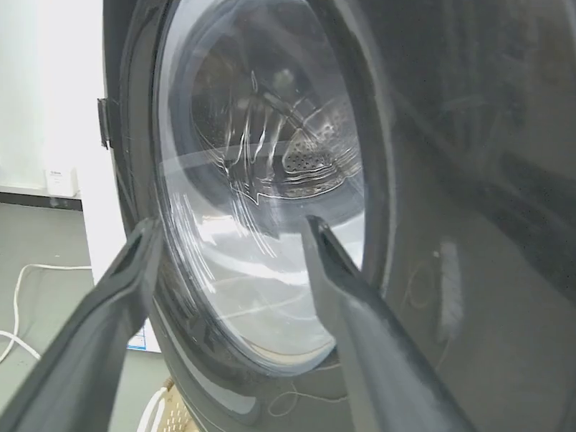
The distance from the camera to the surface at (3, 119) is 923 mm.
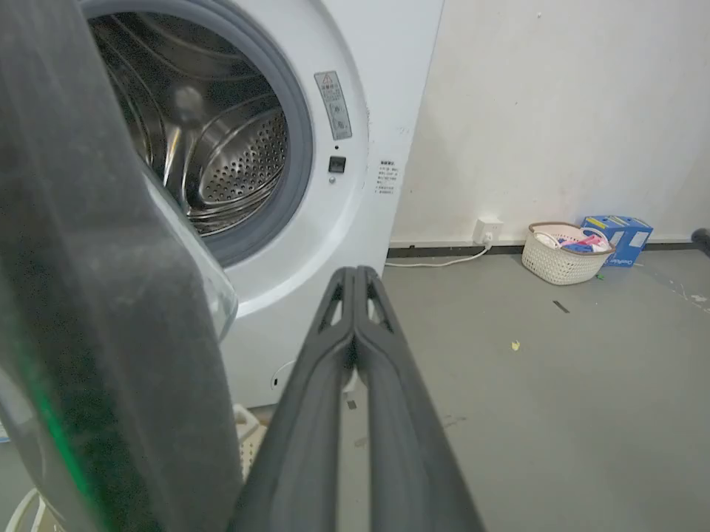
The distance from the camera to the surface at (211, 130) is 728 mm.
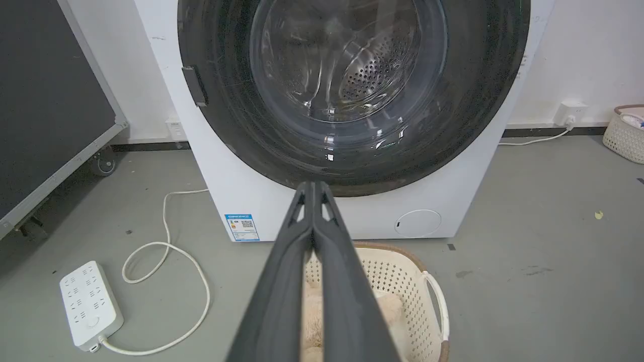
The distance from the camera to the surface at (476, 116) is 379 mm.
